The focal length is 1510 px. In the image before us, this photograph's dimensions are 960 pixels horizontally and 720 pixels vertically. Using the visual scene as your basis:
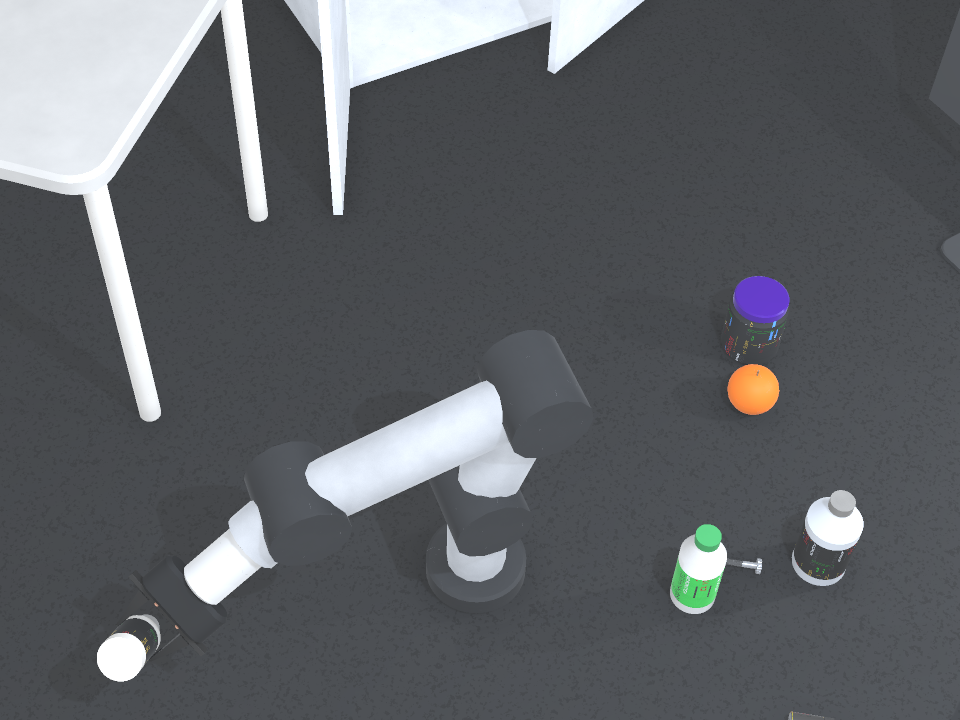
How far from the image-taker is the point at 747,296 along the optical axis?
2.014 metres

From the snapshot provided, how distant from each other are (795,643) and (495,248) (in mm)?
726

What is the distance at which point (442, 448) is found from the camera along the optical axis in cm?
159.8

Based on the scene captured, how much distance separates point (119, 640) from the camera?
1644mm

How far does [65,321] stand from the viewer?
82.37 inches

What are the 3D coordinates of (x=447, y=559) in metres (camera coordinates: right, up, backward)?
(-0.040, -0.243, -1.834)

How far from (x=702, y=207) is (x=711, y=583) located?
689mm

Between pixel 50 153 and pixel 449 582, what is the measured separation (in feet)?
2.221

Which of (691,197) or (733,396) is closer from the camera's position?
(733,396)

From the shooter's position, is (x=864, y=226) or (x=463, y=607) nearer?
(x=463, y=607)

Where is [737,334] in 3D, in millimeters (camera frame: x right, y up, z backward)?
(348, 34, -2036)

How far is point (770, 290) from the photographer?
2022 mm

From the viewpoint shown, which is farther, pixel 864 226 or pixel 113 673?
pixel 864 226

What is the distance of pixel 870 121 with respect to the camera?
2384 millimetres

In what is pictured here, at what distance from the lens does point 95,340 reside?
81.61 inches

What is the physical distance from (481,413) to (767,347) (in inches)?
23.73

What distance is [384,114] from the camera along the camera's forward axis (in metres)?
2.365
